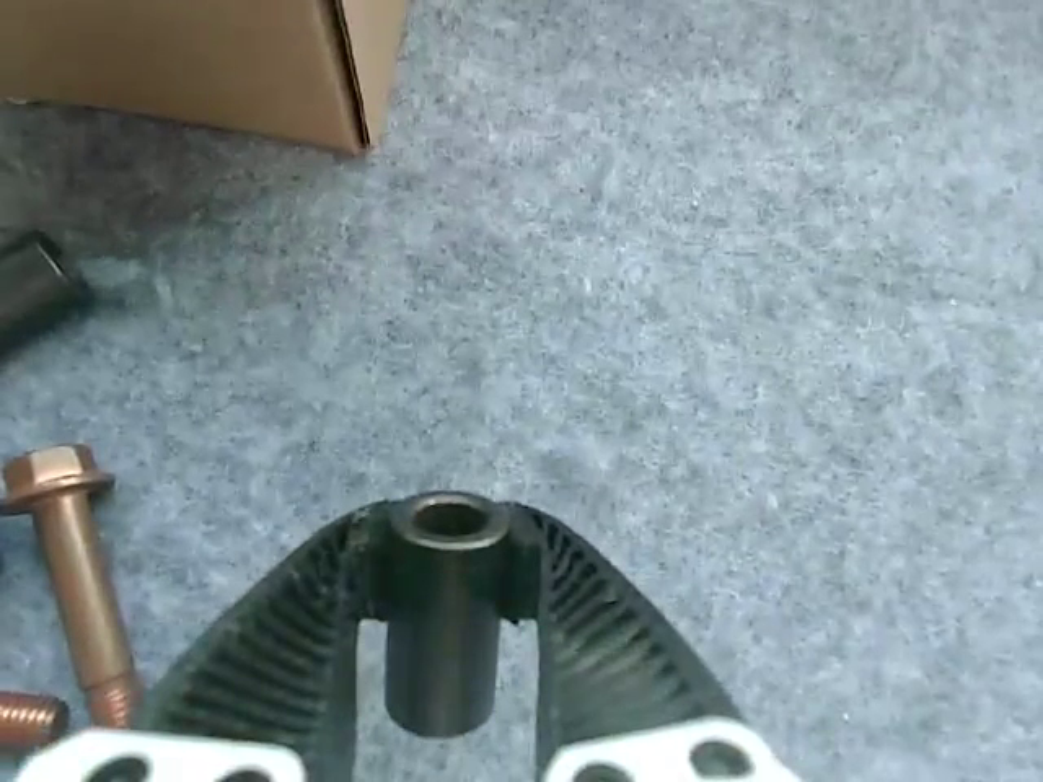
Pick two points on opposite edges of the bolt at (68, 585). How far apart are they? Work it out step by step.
True size ≈ 4.6 cm
Edge pixels: (49, 448), (85, 698)
Size in the image = sqrt((85 - 49)^2 + (698 - 448)^2) = 253 px
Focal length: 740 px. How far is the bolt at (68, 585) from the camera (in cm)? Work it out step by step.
Distance = focal length * true size / size in the image = 740 * 4.6 / 253 = 13.5 cm
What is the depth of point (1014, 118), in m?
0.184
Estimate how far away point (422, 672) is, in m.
0.111
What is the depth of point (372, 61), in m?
0.154
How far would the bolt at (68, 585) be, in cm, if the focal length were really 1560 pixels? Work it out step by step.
Distance = focal length * true size / size in the image = 1560 * 4.6 / 253 = 28.4 cm
